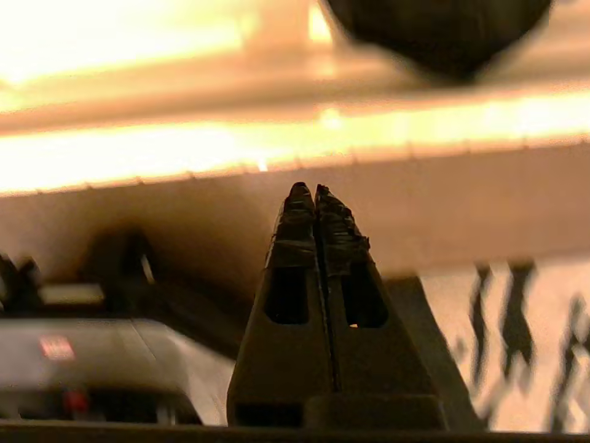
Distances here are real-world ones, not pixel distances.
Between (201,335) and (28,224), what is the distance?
15.97 inches

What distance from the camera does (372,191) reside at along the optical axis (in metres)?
0.612

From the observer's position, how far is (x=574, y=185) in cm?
60.7

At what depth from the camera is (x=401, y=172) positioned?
0.599m

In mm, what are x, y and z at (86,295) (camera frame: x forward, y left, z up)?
(440, 240, -85)

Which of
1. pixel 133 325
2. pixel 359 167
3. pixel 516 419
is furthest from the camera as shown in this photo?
pixel 516 419

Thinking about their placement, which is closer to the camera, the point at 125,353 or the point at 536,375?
the point at 125,353

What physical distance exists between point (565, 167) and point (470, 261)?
0.194 metres

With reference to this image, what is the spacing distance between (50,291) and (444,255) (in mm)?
574

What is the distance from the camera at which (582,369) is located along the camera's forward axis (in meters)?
0.770

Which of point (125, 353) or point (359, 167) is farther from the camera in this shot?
point (359, 167)

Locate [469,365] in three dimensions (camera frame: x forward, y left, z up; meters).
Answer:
(0.762, -0.331, -0.273)

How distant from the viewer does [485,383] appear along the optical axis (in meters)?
0.783

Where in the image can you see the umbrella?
(440, 31)

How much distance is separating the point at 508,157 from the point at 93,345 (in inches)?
23.84

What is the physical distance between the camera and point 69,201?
2.043ft

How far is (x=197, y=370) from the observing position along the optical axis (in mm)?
440

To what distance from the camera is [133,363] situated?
0.435 metres
